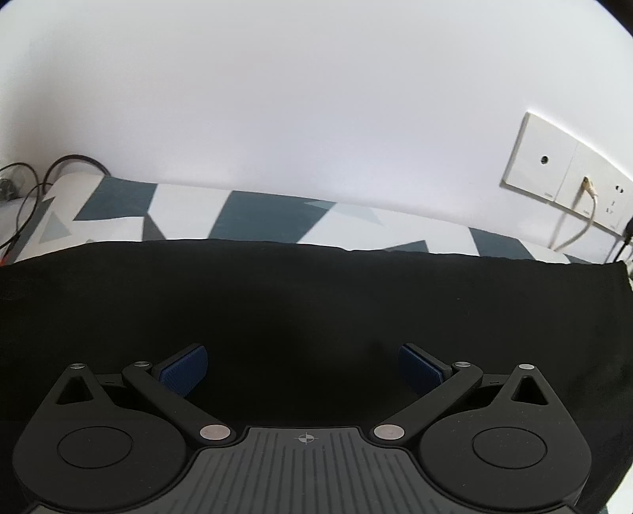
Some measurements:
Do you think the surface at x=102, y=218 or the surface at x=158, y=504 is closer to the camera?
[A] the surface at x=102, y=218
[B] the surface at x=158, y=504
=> B
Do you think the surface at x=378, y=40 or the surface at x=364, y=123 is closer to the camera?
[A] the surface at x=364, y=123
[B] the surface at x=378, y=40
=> B
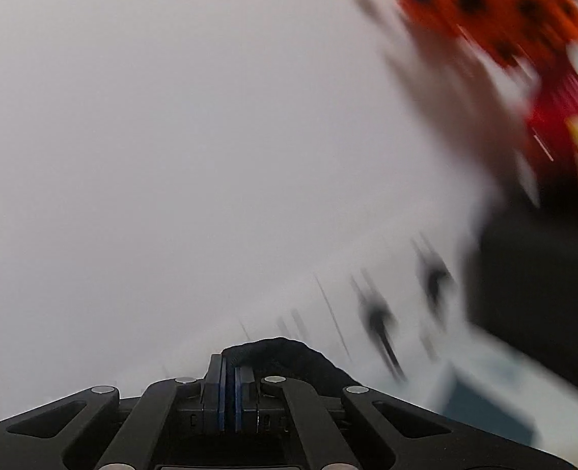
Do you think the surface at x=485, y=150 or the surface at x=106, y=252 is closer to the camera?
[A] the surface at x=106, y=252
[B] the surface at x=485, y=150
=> A
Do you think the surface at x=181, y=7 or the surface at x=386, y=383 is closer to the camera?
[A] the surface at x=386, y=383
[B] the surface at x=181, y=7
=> B
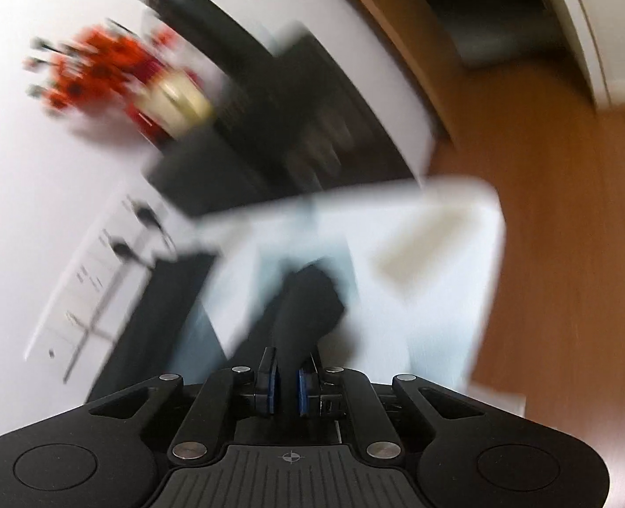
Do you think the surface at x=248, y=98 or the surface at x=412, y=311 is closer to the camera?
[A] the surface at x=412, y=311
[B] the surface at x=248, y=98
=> A
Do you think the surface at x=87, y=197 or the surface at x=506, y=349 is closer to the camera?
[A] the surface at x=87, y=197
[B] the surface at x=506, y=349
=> A
